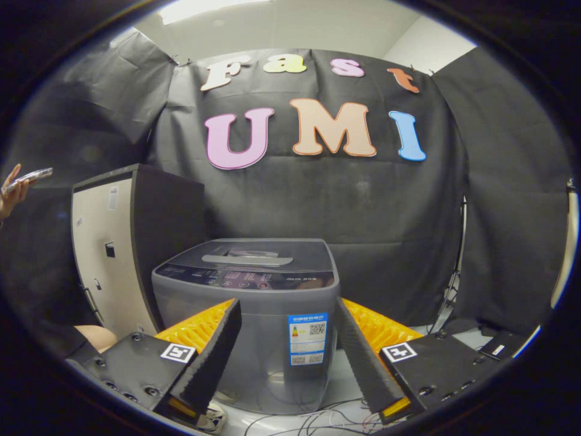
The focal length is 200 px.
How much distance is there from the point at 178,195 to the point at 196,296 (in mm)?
317

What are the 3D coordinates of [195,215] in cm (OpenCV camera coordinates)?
(-28.7, -1.2, 55.5)

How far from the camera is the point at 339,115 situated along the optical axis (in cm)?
69.4

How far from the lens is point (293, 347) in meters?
0.26

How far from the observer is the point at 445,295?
75.7cm

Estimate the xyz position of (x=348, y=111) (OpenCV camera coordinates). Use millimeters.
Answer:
(238, -512, 693)

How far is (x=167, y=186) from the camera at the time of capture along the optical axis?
0.40 meters

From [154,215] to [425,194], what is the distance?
37.22 inches

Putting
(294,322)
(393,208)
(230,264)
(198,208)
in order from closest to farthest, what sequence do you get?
(294,322), (230,264), (198,208), (393,208)

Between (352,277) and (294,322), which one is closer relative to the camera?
(294,322)

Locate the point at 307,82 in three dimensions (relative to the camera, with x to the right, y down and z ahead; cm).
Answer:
(7.2, -71.0, 69.9)

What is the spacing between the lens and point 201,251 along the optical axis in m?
0.47

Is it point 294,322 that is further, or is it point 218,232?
point 218,232

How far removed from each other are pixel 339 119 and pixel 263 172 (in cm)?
39.7

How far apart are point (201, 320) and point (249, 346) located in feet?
0.74

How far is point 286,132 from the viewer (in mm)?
705

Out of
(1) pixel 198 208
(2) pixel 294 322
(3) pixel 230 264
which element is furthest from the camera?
(1) pixel 198 208

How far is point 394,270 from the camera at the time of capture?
72.5 cm

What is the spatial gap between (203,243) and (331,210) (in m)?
0.46

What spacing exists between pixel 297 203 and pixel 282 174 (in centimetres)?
13.6

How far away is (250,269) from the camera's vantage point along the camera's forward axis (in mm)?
354

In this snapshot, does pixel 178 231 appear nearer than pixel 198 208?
Yes

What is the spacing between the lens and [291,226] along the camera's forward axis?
723 millimetres
